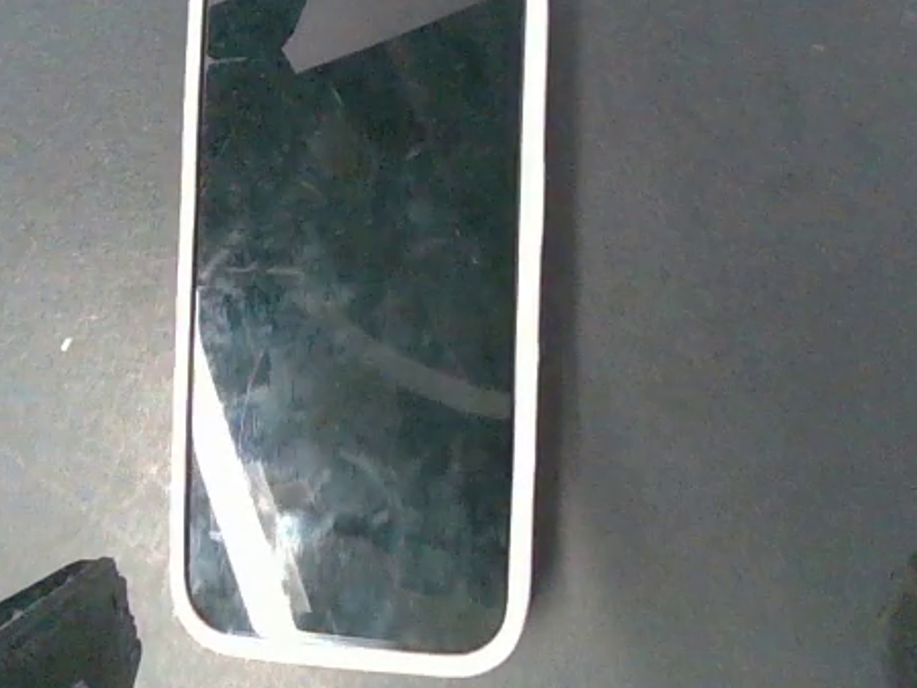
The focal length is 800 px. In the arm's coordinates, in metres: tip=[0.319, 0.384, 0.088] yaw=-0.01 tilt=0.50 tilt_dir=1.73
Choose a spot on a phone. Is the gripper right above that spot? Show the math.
Phone: at (368, 58)
Where the gripper would land: (535, 501)
Error right in the image: about -0.034 m
Error up in the image: about 0.090 m
Image right, in the arm's axes = (cos(yaw), sin(yaw)) = (cos(-0.01), sin(-0.01)) = (1.000, -0.010)
Image up, in the arm's axes = (-sin(yaw), cos(yaw)) = (0.010, 1.000)
Move = error right * image right + error up * image up = -0.034 * (1.000, -0.010) + 0.090 * (0.010, 1.000) = (-0.033, 0.090) m
New position = tip + move = (0.319, 0.384) + (-0.033, 0.090) = (0.286, 0.474) m
Distance to move = sqrt((-0.033)^2 + 0.090^2) = 0.096 m
Lined up (within 0.02 m)? 0.096 >= 0.02, so no
